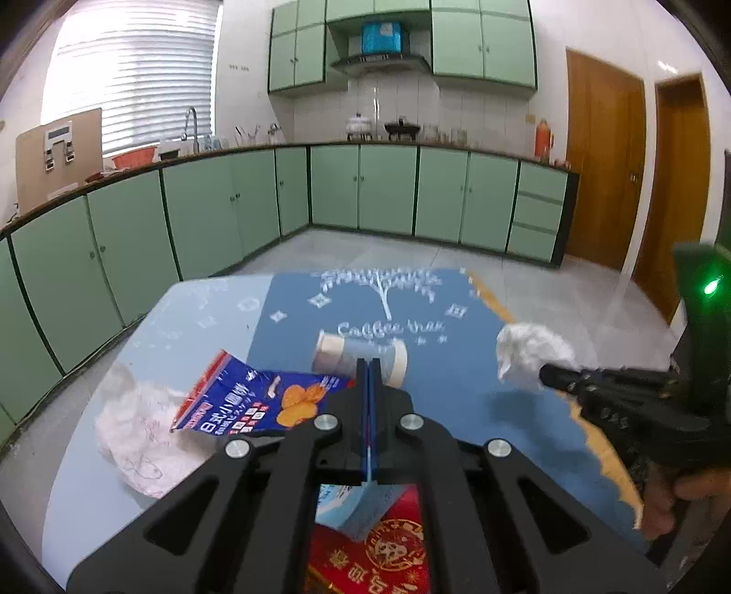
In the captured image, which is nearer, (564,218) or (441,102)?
(564,218)

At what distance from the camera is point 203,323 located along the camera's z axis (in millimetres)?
335

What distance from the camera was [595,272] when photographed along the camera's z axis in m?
1.837

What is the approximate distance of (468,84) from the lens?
160.9 cm

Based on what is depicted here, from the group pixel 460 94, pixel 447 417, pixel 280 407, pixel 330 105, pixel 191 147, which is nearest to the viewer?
pixel 280 407

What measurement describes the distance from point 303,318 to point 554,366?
28.9 centimetres

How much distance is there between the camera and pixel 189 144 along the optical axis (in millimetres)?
1456

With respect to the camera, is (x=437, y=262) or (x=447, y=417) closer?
(x=447, y=417)

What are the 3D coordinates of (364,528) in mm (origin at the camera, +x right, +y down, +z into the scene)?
(-2, 107, 99)

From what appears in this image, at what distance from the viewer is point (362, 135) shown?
210.2 centimetres

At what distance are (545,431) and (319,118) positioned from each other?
3.056 m

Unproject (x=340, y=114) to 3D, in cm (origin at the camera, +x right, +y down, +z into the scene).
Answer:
(-27.7, -183.0, 233.5)

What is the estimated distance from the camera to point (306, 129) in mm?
2532

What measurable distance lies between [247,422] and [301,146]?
7.681ft

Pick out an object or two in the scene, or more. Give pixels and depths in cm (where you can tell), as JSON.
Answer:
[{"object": "crumpled white plastic bag", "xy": [137, 439]}, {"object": "blue snack bag", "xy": [256, 402], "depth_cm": 18.3}, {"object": "red packet", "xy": [379, 553]}, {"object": "light blue carton", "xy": [366, 507], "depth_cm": 9.9}]

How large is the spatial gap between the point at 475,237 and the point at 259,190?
158.2 cm

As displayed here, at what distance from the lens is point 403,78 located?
196.0cm

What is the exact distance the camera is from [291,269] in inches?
66.39
